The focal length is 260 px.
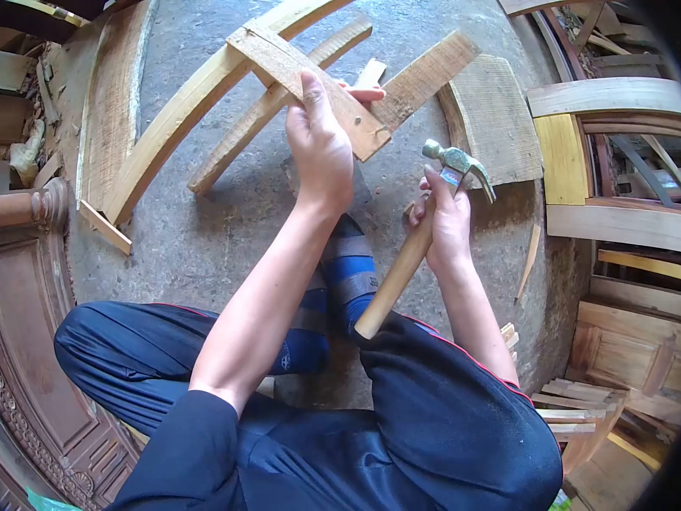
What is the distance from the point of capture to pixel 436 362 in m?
0.227

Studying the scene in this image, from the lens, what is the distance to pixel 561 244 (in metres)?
0.643

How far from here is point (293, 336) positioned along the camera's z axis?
17.33 inches

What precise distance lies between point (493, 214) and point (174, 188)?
745 mm

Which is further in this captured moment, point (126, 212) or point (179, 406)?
point (126, 212)

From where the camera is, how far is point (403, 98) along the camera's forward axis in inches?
8.99

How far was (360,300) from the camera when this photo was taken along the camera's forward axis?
45.4 centimetres

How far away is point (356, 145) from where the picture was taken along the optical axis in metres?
0.229

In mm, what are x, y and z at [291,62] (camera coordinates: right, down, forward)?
(-45, -193, 207)

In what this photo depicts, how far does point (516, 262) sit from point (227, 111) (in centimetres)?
80.9

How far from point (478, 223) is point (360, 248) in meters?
0.315

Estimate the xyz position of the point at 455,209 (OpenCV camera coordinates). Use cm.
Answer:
(14.5, -5.7, 30.2)

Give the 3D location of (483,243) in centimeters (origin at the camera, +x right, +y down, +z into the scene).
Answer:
(35.9, -2.9, 58.5)

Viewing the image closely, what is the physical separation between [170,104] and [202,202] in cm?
27.5

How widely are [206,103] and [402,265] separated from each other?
0.316m

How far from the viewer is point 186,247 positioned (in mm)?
483

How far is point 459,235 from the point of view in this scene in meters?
0.295

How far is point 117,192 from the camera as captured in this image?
0.233 meters

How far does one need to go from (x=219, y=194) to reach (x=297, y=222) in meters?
0.330

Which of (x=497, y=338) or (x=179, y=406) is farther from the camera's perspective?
(x=497, y=338)
